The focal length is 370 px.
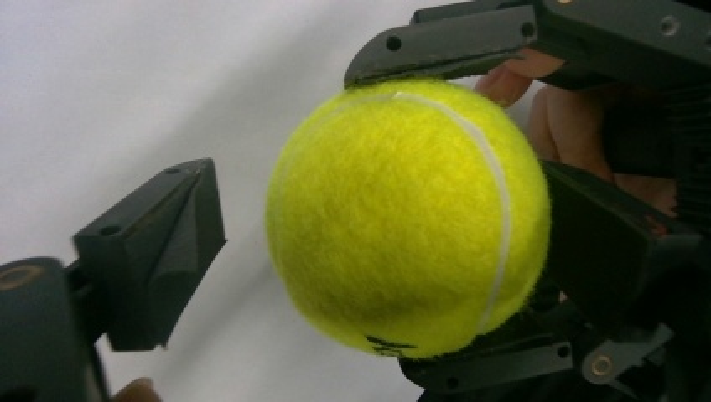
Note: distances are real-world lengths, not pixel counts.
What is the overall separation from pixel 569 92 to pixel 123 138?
0.559ft

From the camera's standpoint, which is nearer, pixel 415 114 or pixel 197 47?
pixel 415 114

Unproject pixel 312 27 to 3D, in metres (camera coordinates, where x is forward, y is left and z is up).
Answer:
(0.159, 0.019, 0.076)

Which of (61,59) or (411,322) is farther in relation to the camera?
(61,59)

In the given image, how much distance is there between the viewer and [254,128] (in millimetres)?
155

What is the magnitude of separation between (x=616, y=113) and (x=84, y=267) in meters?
0.162

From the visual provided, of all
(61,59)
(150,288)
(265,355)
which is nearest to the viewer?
(150,288)

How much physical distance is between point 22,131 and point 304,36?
111 mm

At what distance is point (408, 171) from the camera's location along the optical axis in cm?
7.3

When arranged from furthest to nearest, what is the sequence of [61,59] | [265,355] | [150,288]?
[265,355] → [61,59] → [150,288]

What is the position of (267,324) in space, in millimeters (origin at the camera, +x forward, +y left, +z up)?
(164, 40, -55)

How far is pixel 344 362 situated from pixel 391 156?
0.448ft

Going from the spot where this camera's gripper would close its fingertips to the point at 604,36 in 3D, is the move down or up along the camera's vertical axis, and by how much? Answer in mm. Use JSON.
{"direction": "up", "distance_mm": 35}

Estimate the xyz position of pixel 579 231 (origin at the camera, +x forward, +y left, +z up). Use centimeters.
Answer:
(7.8, -4.8, -0.7)

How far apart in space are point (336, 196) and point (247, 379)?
0.127 m

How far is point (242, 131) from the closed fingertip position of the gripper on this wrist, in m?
0.074

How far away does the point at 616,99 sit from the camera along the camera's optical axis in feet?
0.429

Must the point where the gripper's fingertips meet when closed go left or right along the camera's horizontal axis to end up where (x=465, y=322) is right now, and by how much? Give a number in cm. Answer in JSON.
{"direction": "right", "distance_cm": 1.9}

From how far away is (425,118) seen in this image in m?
0.078

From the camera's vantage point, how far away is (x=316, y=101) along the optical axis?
162mm

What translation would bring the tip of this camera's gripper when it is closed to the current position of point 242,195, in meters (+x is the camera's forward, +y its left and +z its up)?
(0.048, 0.053, -0.002)

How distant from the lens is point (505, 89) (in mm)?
128

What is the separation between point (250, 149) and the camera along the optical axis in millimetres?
155

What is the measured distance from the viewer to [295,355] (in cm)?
16.9

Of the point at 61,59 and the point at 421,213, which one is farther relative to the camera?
the point at 61,59

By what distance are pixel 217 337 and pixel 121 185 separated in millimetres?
74

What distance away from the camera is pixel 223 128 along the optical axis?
150 mm
